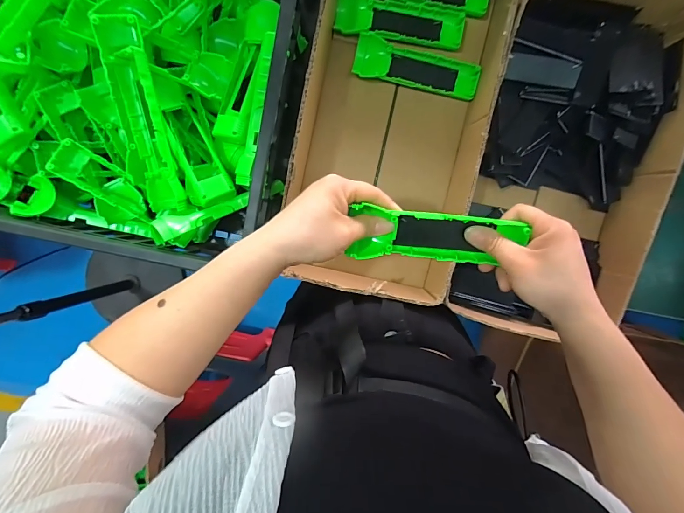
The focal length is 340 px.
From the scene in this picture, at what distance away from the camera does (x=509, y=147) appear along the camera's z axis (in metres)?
0.44

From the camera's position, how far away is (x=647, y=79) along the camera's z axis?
0.41 m

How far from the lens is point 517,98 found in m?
0.44

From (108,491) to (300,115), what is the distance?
14.35 inches

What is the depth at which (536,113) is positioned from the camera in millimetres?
435

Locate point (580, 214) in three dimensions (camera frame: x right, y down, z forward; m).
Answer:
(0.334, -0.058, 0.480)

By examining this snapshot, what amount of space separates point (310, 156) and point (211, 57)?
0.16m

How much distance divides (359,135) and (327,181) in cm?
22.2

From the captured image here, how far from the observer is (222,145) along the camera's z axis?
41.3 centimetres

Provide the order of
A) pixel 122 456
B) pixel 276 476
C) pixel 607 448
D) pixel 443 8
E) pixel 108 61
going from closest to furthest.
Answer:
1. pixel 276 476
2. pixel 122 456
3. pixel 607 448
4. pixel 108 61
5. pixel 443 8

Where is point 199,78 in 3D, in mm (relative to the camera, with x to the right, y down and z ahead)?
(-166, -207, 399)

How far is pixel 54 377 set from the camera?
248 millimetres

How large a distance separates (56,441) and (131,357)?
60mm

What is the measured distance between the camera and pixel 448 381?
305 millimetres

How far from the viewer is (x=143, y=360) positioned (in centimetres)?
25.0

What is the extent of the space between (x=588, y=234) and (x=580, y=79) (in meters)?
0.20

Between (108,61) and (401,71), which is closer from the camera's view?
(108,61)

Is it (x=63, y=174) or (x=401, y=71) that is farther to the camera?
(x=401, y=71)

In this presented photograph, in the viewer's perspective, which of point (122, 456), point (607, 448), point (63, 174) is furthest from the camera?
point (63, 174)

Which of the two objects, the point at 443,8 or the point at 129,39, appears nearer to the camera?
the point at 129,39

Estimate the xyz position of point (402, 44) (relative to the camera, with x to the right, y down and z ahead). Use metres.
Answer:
(0.077, -0.268, 0.434)

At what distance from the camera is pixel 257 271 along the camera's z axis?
0.875 ft

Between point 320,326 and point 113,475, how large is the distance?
0.748 feet
